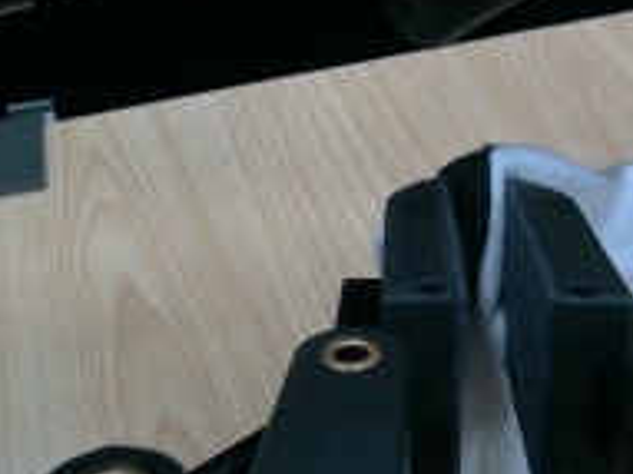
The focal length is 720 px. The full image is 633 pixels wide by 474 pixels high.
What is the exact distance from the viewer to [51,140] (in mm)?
318

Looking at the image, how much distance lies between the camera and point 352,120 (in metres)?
0.326

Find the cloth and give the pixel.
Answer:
(495, 193)

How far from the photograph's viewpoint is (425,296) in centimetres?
7.8

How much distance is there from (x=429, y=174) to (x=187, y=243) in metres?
0.104

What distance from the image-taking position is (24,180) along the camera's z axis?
0.989 feet

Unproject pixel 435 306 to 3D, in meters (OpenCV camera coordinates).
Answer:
(0.013, 0.008, 0.078)

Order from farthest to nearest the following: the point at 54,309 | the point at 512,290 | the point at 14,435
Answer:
the point at 54,309 → the point at 14,435 → the point at 512,290

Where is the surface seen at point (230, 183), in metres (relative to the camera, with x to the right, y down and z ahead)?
(-0.034, -0.022, 0.300)

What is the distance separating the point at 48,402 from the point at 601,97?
273 mm

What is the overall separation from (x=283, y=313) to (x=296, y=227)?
0.040m

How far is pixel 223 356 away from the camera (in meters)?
0.250

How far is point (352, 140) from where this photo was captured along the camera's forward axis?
317 millimetres

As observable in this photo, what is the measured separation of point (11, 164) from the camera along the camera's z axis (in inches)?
12.07

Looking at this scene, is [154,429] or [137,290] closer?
[154,429]

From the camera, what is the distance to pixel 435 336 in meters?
0.078
